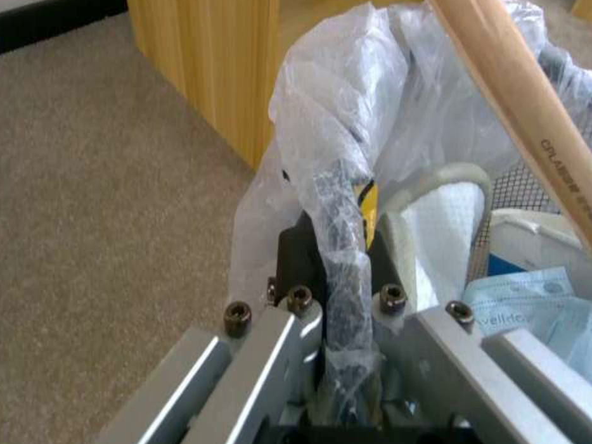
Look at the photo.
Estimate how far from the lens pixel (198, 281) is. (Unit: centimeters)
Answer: 41.9 cm from the camera.
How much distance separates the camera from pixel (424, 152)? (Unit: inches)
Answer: 6.8 in, roughly.
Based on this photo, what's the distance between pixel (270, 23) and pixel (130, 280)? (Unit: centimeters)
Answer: I'd say 30.4 cm.
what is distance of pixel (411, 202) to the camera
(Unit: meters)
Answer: Estimated at 0.168 m.
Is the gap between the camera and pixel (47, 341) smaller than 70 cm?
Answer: Yes.
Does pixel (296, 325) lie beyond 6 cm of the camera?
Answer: Yes.
